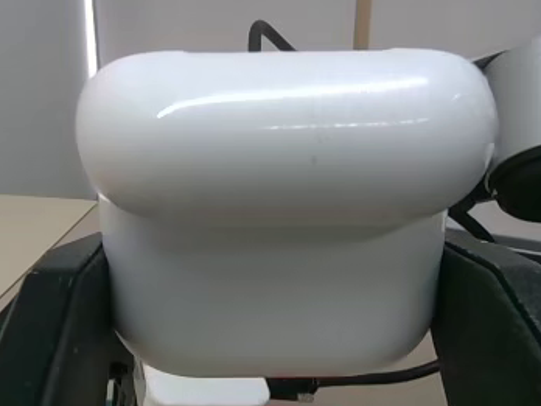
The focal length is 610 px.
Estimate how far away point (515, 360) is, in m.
0.069
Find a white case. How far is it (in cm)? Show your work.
Position in the image: (283, 209)
Edges: (99, 216), (444, 211)
Size in the image = sqrt((444 - 99)^2 + (216 - 211)^2) = 345 px
Real size: about 4.6 cm
Depth = focal length * real size / size in the image = 610 * 4.6 / 345 = 8.1 cm
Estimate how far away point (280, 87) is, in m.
0.074
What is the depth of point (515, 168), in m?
0.251
